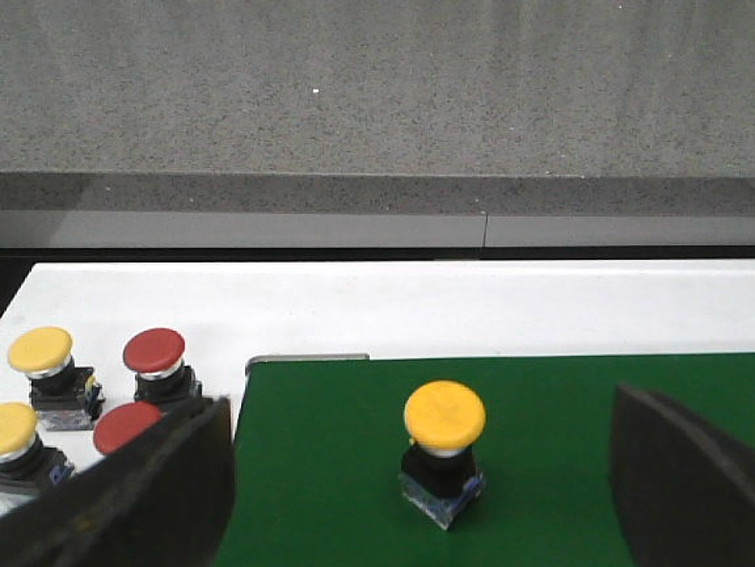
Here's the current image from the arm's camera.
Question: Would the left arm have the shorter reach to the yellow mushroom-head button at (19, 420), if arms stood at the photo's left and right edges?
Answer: Yes.

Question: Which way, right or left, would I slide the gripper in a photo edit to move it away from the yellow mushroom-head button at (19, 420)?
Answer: Right.

